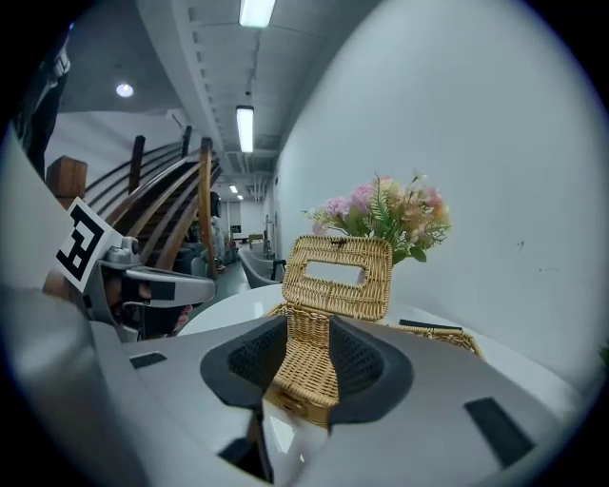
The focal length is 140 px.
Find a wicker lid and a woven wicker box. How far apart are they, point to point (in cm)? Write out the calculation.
Wicker lid: pixel (366, 300), depth ≈ 20.1 cm
Woven wicker box: pixel (314, 301), depth ≈ 23.0 cm
Gap in the image plane ≈ 7.9 cm
Depth gap = 23.0 - 20.1 = 2.9 cm
Total distance = sqrt(gap in the image plane^2 + depth gap^2) = sqrt(7.9^2 + 2.9^2) = 8.4 cm
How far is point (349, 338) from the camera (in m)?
0.075
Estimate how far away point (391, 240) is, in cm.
22.9
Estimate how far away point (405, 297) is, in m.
0.401
